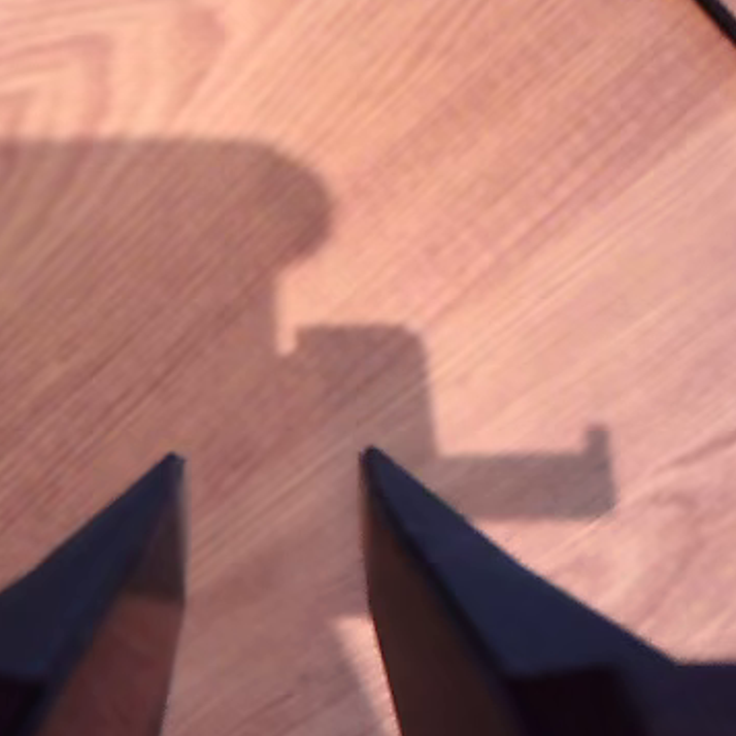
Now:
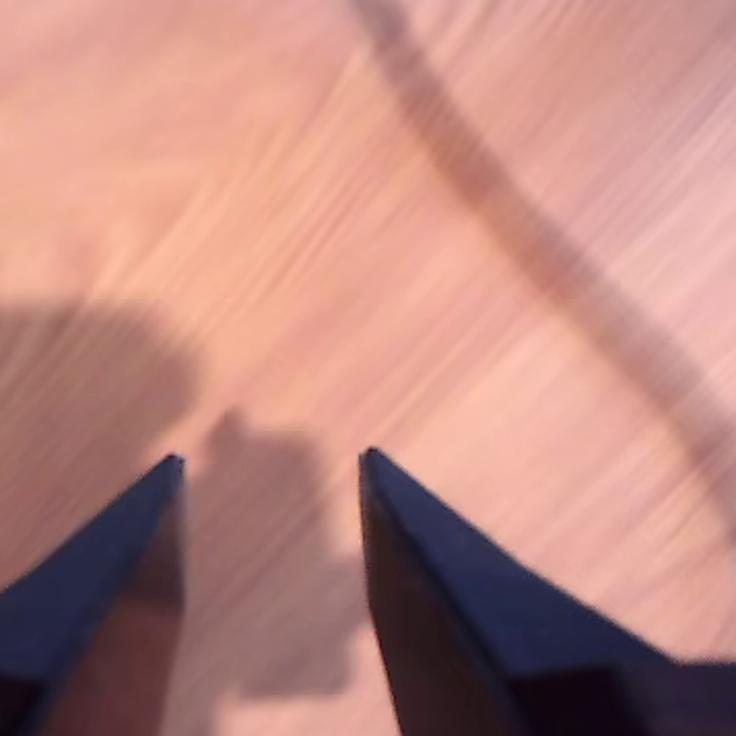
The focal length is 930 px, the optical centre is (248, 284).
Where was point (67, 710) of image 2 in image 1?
on the gripper
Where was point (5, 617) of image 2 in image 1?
on the gripper
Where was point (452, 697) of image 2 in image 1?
on the gripper
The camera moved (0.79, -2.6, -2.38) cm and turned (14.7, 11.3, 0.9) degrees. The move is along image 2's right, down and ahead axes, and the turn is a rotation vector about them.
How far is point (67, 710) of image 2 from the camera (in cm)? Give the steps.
In image 1: it moves with the camera, so can't triangulate
Depth by eye ≈ 8.1 cm
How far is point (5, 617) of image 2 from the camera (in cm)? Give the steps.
In image 1: it moves with the camera, so can't triangulate
Depth by eye ≈ 8.8 cm
